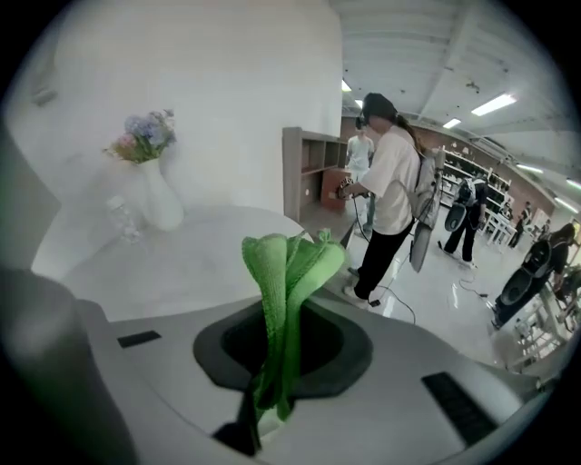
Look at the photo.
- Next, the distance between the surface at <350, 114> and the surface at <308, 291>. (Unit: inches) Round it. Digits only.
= 228
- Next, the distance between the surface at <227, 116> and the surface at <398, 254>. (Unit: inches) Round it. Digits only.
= 97
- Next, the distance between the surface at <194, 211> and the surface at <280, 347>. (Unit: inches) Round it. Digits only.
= 24
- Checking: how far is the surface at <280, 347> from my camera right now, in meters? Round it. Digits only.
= 0.08
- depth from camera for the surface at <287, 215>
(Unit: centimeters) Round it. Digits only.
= 104
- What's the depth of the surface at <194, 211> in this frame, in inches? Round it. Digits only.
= 21
